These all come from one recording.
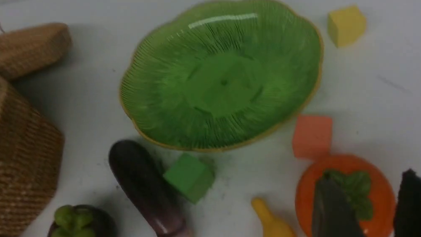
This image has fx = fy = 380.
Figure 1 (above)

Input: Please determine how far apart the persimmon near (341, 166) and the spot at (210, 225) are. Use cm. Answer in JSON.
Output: {"answer_cm": 14.6}
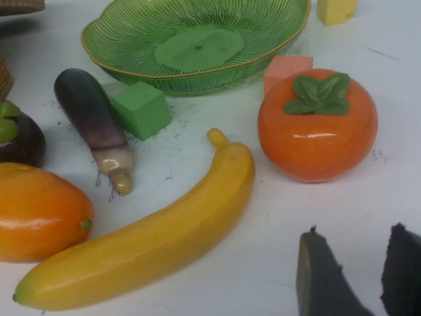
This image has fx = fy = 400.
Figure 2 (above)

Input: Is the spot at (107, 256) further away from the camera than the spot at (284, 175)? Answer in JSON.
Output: {"answer": false}
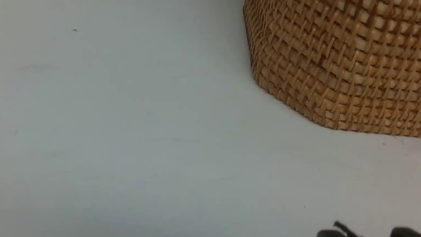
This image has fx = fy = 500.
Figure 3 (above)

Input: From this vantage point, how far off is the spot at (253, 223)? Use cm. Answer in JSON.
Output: {"answer_cm": 24.3}
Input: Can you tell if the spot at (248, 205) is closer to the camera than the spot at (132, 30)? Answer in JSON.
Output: {"answer": true}
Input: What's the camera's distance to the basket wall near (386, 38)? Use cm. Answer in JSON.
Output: {"answer_cm": 26.8}
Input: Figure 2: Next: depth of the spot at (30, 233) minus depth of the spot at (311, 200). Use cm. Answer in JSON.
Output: {"answer_cm": -5.3}
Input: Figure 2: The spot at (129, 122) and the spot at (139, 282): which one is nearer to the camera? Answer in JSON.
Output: {"answer": "spot at (139, 282)"}
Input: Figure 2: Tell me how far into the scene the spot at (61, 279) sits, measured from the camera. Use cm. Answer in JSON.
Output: {"answer_cm": 21.7}
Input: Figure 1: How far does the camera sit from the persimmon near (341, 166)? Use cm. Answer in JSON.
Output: {"answer_cm": 32.0}
